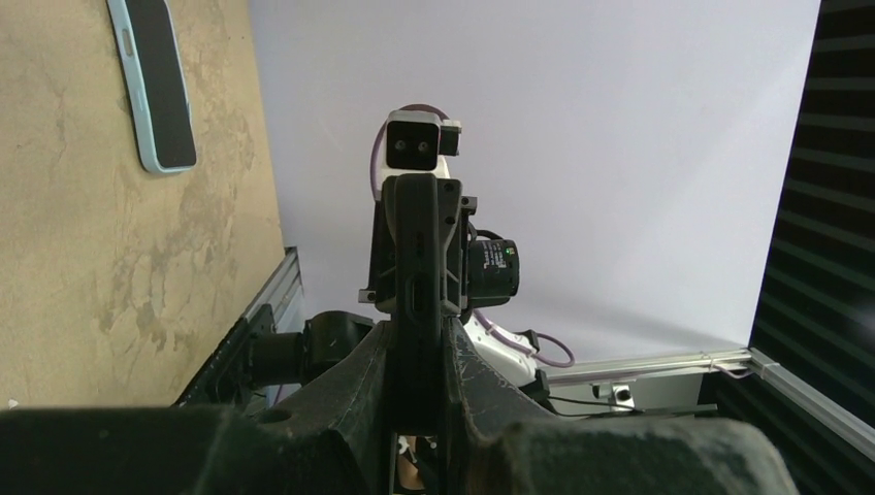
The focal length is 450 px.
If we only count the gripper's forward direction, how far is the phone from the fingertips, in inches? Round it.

9 inches

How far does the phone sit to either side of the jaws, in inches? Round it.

9 inches left

